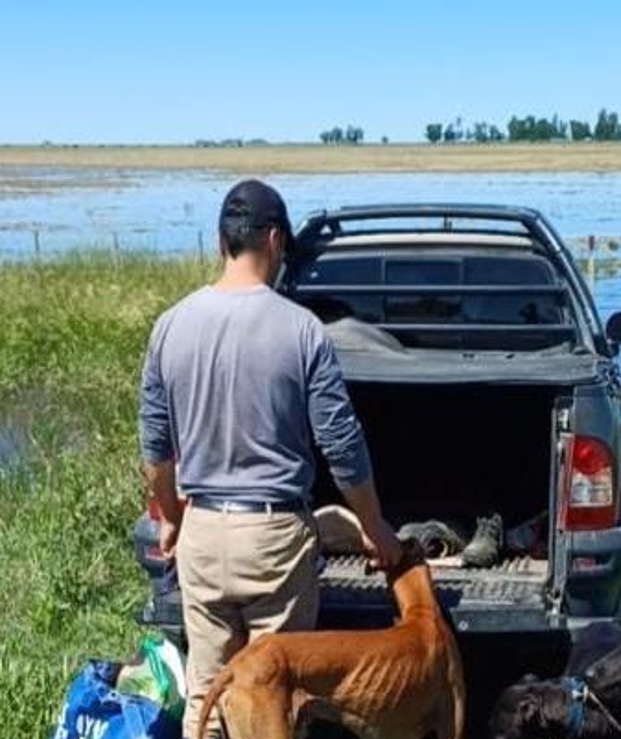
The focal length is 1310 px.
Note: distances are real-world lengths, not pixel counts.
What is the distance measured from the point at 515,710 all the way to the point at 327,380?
1020mm

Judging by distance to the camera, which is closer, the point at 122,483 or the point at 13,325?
the point at 122,483

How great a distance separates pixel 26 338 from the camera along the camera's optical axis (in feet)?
45.5

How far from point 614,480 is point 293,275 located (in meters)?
2.08

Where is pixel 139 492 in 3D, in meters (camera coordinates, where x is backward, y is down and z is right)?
(-7.81, 0.74, -1.03)

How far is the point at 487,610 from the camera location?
4.20 m

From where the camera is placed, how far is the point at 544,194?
4556 cm

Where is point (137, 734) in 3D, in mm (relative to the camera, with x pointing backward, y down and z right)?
(-3980, 1136, -544)

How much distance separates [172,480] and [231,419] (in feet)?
1.31

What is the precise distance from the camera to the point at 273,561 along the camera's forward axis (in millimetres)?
3669

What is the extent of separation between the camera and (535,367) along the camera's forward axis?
4375 millimetres

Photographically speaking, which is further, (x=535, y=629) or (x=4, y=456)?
(x=4, y=456)

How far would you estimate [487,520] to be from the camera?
521 centimetres

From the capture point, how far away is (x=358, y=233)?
6.28 m

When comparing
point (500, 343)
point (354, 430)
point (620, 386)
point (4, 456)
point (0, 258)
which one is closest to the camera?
point (354, 430)

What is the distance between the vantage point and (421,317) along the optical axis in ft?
19.9

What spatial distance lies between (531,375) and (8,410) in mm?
8894

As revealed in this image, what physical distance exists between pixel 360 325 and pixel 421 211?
69 centimetres

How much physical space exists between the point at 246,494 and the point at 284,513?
13cm

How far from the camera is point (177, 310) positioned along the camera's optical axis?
370cm

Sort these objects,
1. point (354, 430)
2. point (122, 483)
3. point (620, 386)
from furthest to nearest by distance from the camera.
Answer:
point (122, 483) → point (620, 386) → point (354, 430)

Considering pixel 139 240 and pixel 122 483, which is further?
pixel 139 240

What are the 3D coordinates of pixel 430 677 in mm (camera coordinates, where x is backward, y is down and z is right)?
(-3849, 924, 361)
